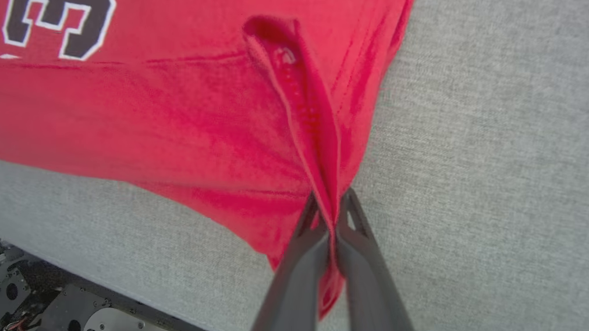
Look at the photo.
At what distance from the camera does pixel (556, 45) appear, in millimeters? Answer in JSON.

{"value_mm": 112}

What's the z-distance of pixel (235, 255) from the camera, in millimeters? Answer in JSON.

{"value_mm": 155}

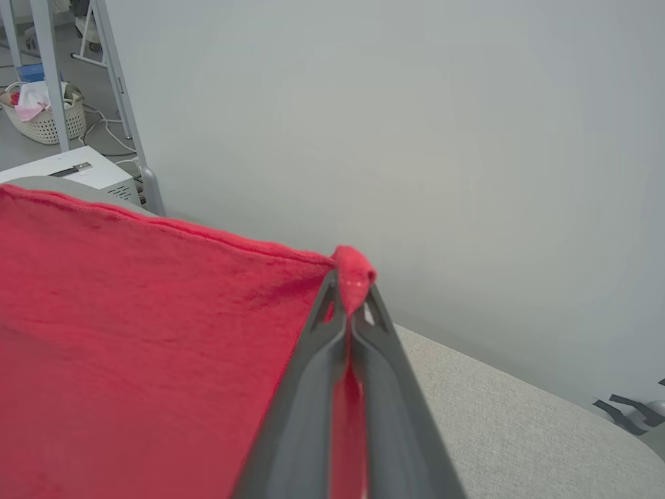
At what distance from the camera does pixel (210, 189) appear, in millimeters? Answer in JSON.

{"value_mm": 785}

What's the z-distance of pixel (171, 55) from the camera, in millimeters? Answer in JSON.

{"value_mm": 612}

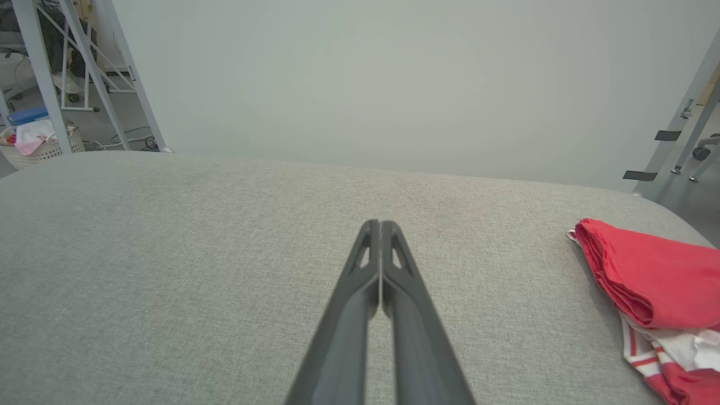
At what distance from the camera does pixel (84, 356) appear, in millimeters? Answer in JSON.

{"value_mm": 223}

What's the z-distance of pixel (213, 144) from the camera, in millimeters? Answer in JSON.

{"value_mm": 807}

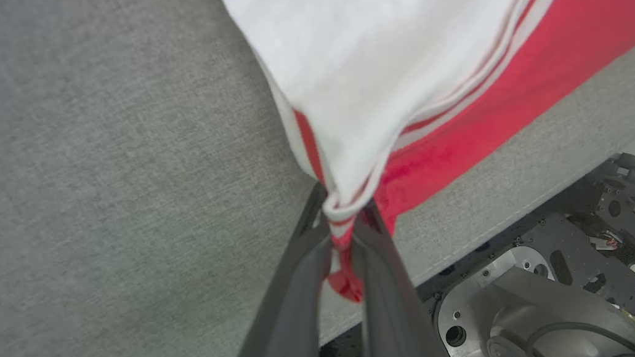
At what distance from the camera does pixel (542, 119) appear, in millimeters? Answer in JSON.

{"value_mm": 145}

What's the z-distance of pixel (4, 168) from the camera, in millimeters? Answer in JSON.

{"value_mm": 102}

